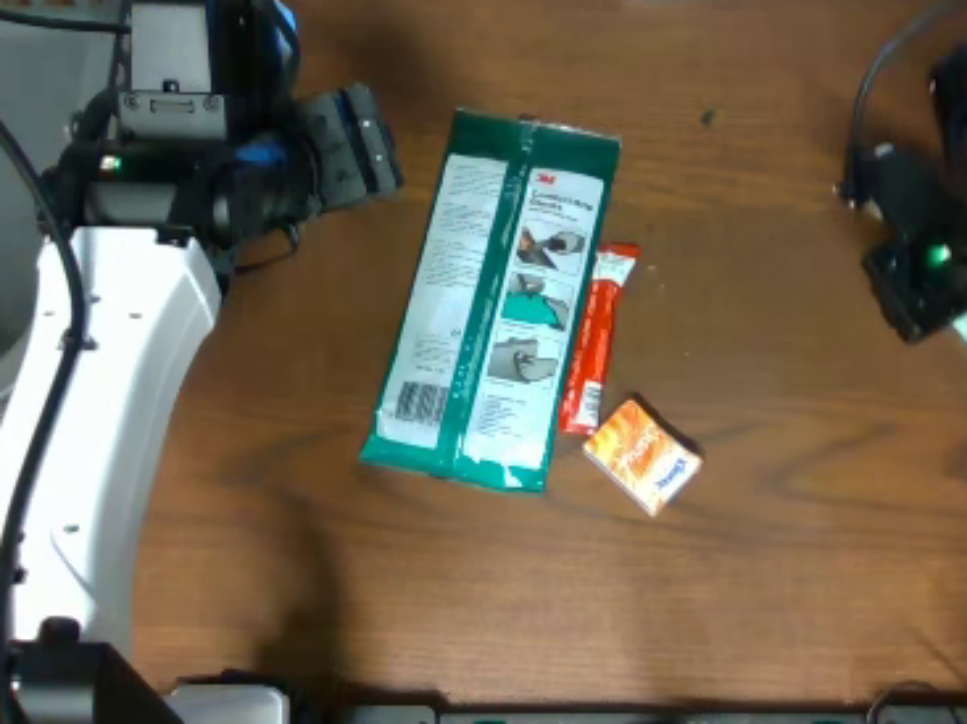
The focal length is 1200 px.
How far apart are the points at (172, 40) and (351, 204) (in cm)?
15.9
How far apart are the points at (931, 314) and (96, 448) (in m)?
0.521
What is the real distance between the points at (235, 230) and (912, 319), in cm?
43.3
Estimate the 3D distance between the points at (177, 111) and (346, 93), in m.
0.152
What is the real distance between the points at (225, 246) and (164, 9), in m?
0.118
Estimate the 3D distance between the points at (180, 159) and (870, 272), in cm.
44.8
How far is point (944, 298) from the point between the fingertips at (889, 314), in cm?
10.2
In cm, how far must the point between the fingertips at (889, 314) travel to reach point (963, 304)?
10.3
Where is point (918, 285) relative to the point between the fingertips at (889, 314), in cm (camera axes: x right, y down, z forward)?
-0.5, -2.2, -10.1
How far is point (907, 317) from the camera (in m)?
0.775
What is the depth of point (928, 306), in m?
0.780
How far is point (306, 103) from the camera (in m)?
0.693
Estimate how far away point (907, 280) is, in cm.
78.5
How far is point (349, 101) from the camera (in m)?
0.716
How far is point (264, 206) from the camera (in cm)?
63.4
